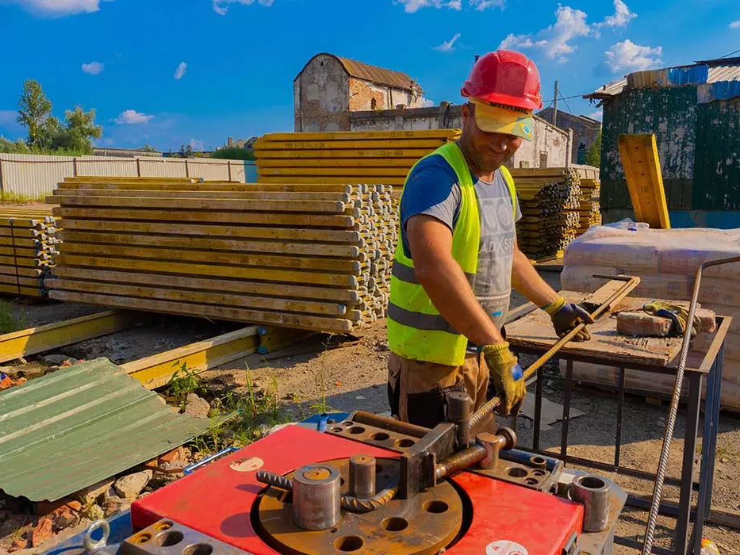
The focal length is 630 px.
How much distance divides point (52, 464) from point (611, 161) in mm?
9136

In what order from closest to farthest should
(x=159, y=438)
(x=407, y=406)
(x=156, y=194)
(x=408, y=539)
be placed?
(x=408, y=539) → (x=407, y=406) → (x=159, y=438) → (x=156, y=194)

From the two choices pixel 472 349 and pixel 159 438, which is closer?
pixel 472 349

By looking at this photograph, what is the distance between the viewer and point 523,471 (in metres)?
1.36

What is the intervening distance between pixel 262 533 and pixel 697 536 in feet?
9.67

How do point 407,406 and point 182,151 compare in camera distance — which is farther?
point 182,151

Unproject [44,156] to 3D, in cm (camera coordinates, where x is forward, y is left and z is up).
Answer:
(2656, 1336, 498)

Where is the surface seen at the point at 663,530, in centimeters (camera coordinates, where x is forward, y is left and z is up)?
(364, -175, -151)

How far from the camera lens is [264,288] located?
22.4 ft

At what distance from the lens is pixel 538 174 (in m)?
14.2

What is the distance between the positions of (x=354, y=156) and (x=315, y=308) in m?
4.49

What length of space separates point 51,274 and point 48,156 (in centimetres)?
2032

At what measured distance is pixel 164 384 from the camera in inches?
227

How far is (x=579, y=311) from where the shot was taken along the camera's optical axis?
2923mm

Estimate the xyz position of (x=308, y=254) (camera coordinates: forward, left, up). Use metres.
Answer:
(6.59, 0.64, 0.24)

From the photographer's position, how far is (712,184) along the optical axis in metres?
9.21

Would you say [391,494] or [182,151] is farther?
[182,151]

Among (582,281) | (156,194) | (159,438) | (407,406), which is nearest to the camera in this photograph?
(407,406)

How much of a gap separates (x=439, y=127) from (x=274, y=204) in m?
17.9

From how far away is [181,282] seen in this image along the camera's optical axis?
24.1ft

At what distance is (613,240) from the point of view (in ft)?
17.6

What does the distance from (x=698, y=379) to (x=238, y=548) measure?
7.87 feet

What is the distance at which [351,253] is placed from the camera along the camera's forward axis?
6.35m
